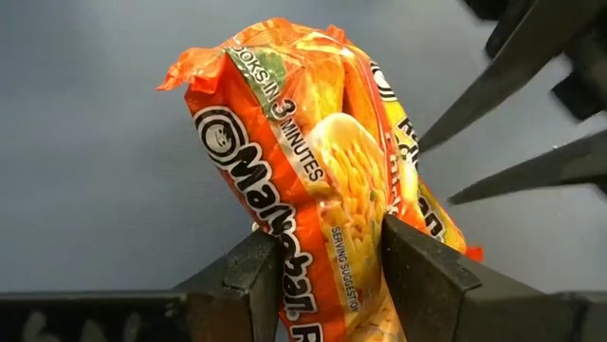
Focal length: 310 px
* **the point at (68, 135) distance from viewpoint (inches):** 4.6
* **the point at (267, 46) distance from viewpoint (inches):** 3.5
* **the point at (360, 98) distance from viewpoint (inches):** 4.0
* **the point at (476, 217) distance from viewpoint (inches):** 7.2
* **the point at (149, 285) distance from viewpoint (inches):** 4.2
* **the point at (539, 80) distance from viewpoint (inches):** 11.5
